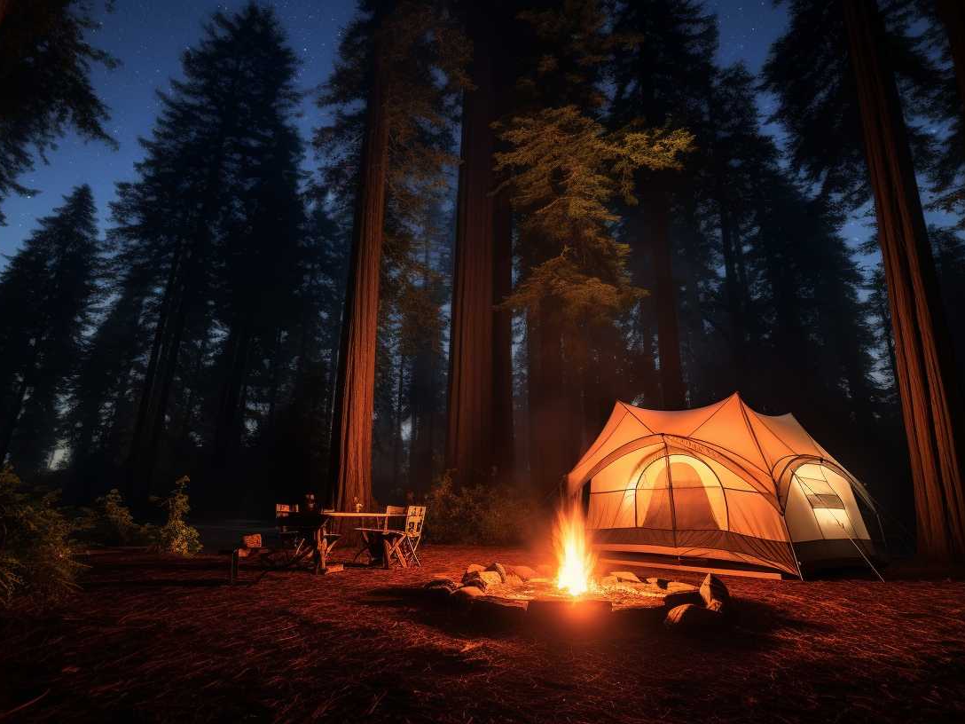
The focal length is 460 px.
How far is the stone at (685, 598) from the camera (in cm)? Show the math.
Edge pixels: (663, 602), (701, 596)
Actual size: about 35.8 cm
Size in pixels = sqrt((701 - 663)^2 + (602 - 596)^2) = 38 px
Distance from the camera = focal length * actual size / size in pixels = 460 * 35.8 / 38 = 433.4 cm
